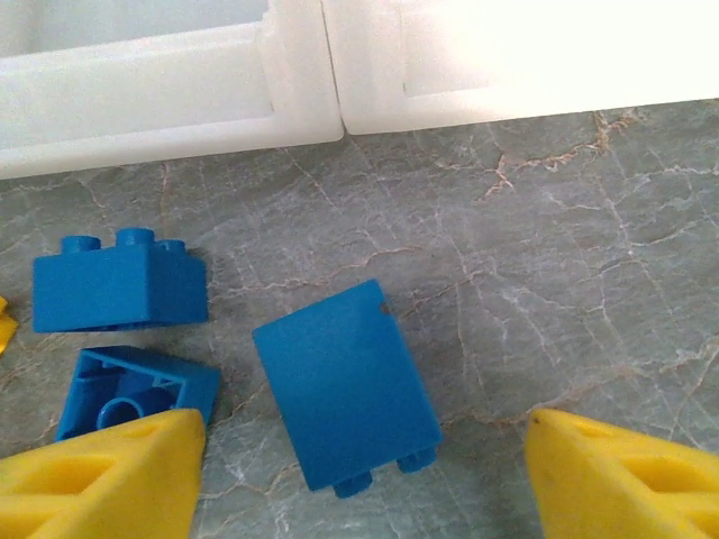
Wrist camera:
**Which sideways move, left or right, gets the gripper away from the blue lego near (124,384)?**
Right

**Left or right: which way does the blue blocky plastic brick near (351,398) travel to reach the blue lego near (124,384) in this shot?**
Left

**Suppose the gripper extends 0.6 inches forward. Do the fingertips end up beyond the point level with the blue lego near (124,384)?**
No

